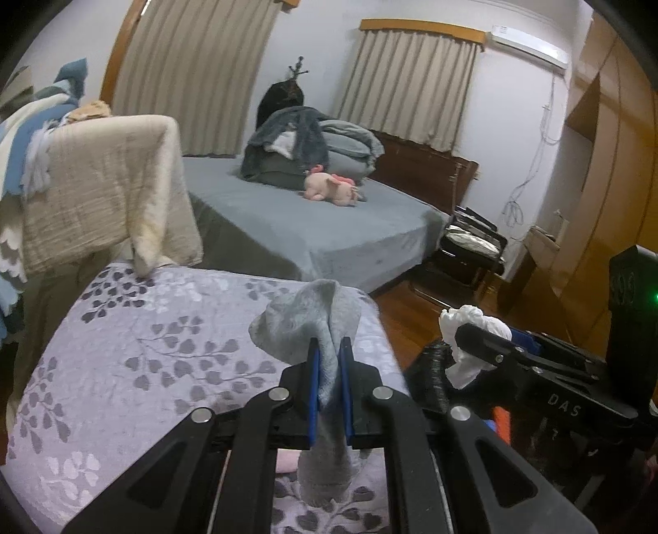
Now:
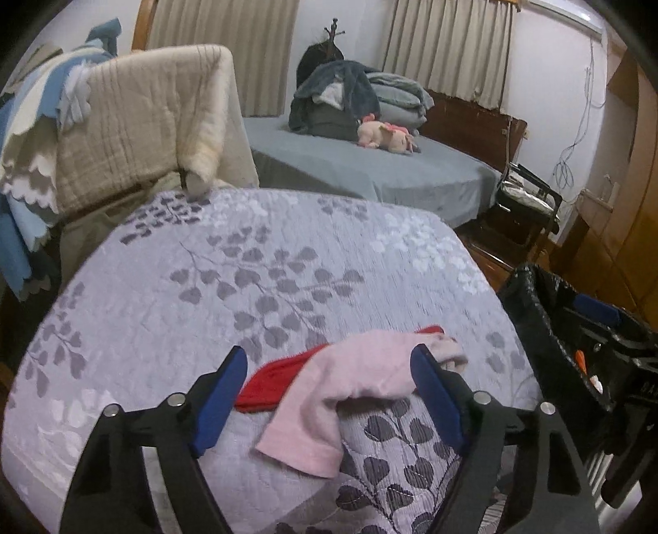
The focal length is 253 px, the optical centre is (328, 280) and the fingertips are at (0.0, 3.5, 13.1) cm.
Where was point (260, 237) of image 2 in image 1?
[194, 327]
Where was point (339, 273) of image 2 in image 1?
[256, 365]
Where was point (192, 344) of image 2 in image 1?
[147, 423]
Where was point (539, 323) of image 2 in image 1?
[435, 404]
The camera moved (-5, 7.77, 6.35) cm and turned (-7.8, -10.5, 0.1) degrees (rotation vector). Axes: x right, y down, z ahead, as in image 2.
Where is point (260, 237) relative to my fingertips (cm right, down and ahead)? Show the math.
Same point in image 1: (194, 327)
Lens distortion: too large to triangulate
Depth by eye: about 31.2 cm
Right of the camera: about -8.7 cm
Down from the camera: about -5.5 cm
Offset = (right, down, depth) - fingertips = (-8.7, -5.5, 31.2) - (0.0, 3.5, 13.1) = (-8.7, -9.0, 18.1) cm
Between the fingers? no
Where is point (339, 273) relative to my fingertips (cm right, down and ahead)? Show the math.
Same point in image 1: (256, 365)
Lens distortion: too large to triangulate
Depth by eye: about 28.1 cm
Right of the camera = (x - centre x) * depth / focal length = (339 - 328) * 28.1 / 253 = 1.2 cm
Down from the camera = (y - centre y) * depth / focal length = (273 - 280) * 28.1 / 253 = -0.8 cm
Offset = (right, down, depth) - fingertips = (1.2, -0.8, 28.1) - (0.0, 3.5, 13.1) = (1.2, -4.3, 15.0) cm
Between the fingers? no
